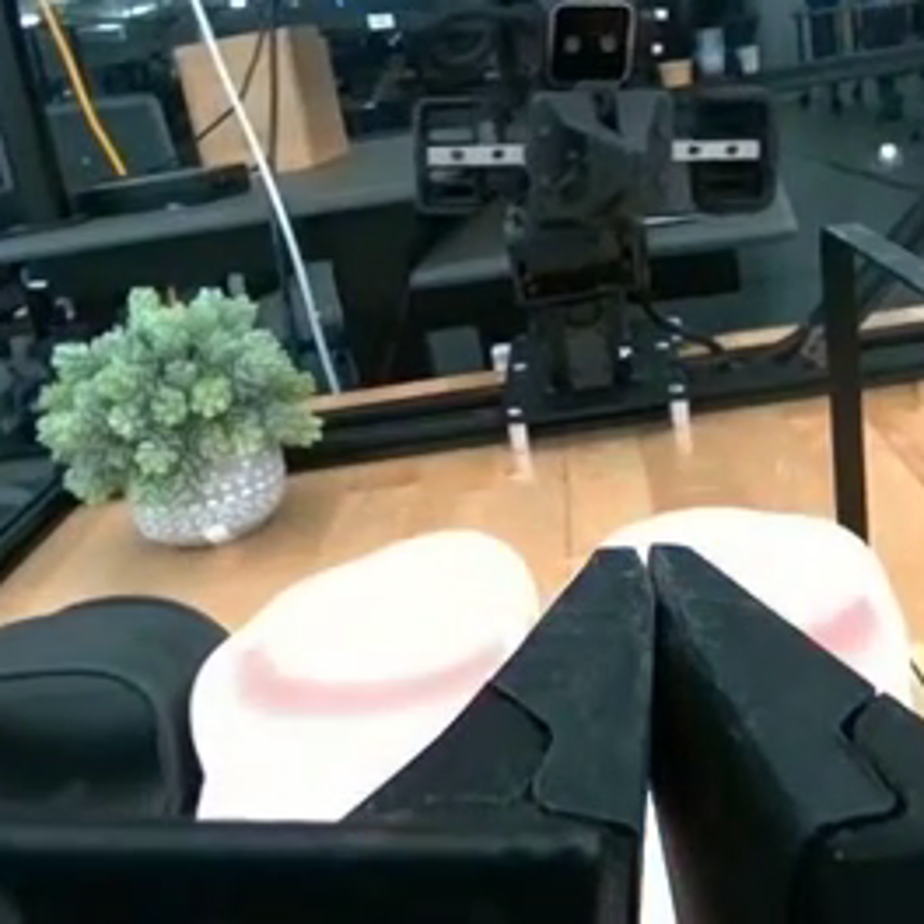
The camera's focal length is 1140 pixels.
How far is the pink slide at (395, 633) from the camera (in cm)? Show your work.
Physical span ≈ 12.2 cm
Opposite edges: (201, 801), (501, 543)
Apparent span = √((501 - 201)² + (801 - 543)²) = 396 px
Depth = focal length × physical span / apparent span = 1140 × 12.2 / 396 = 35.1 cm
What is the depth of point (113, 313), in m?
1.151
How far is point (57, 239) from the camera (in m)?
1.136
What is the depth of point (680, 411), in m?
0.746
